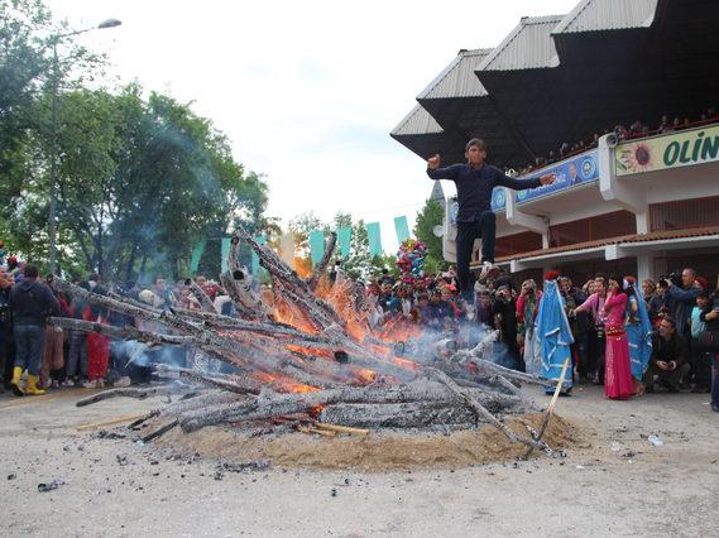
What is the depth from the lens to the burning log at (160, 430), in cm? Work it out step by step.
Edges: (142, 441), (178, 421)
Physical size across the view ≈ 41.3 cm
Apparent size = sqrt((178 - 142)^2 + (441 - 421)^2) = 41 px
Focal length ≈ 630 px
Depth = focal length * physical size / apparent size = 630 * 41.3 / 41 = 634.6 cm
